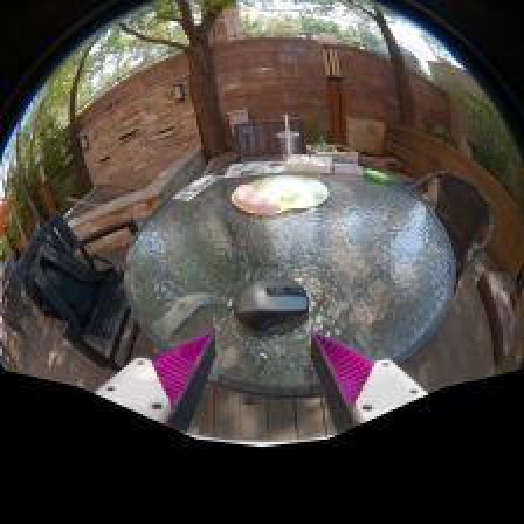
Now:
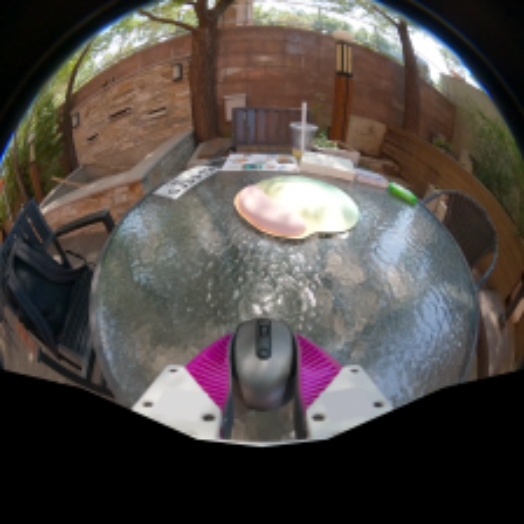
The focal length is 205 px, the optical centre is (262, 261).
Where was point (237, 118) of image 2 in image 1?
[238, 133]
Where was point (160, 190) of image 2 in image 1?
[175, 196]
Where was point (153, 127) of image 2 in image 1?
[163, 147]
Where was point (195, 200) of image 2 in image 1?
[203, 200]
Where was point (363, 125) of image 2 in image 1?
[363, 125]
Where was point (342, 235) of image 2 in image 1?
[312, 210]
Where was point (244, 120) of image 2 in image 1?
[245, 134]
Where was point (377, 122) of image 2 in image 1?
[376, 121]
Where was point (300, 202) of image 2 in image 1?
[281, 192]
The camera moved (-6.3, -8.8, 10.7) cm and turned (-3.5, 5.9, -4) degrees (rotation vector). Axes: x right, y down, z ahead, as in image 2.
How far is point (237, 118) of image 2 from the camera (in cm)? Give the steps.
In image 1: (238, 133)
Lens distortion: too large to triangulate
Depth ≈ 99.7 cm
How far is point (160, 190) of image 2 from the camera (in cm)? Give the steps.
In image 1: (175, 196)
Lens distortion: too large to triangulate
Depth ≈ 43.7 cm
